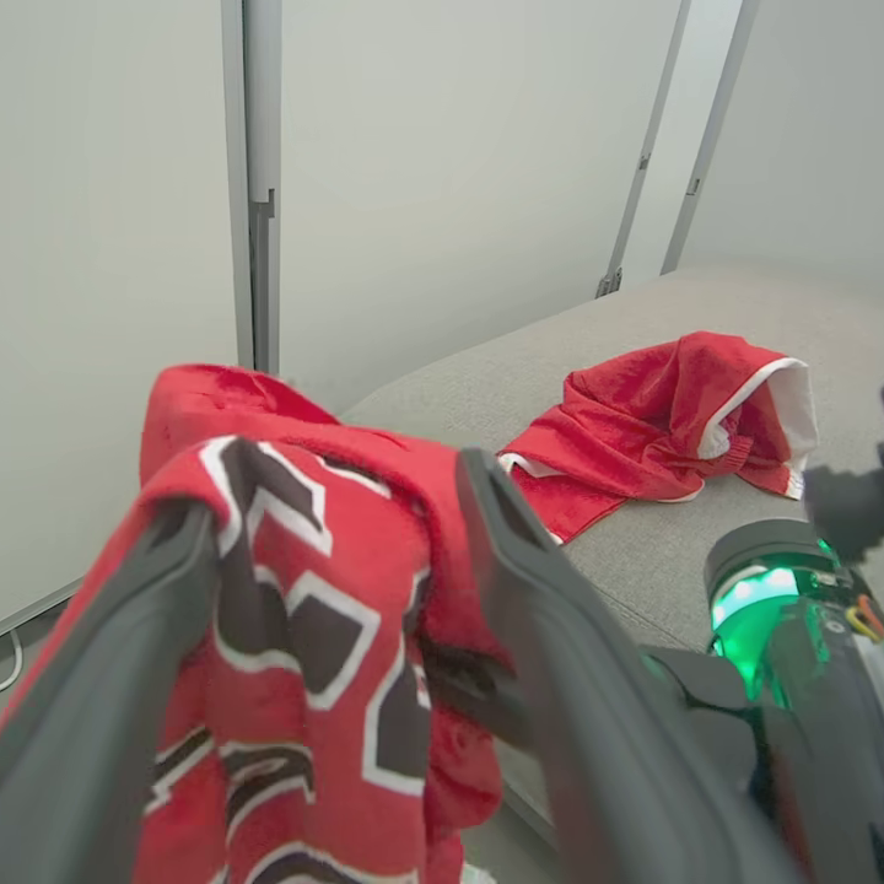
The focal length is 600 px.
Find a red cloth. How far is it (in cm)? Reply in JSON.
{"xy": [691, 409], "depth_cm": 43.5}
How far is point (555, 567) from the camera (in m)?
0.077
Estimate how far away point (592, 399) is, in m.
0.516
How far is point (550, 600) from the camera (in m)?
0.072
